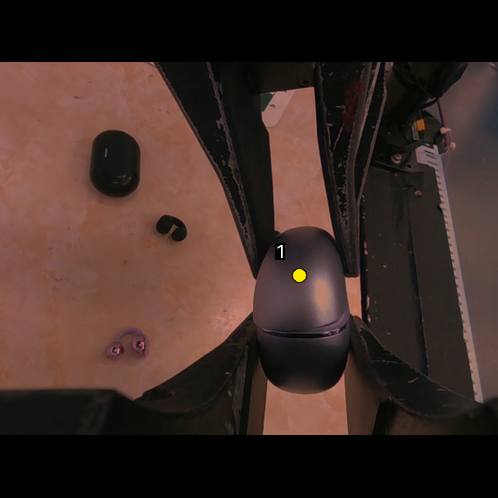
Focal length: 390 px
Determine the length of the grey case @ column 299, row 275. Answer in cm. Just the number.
5.1
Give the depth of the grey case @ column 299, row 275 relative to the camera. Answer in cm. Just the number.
11.1
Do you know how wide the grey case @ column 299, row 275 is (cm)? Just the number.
2.8
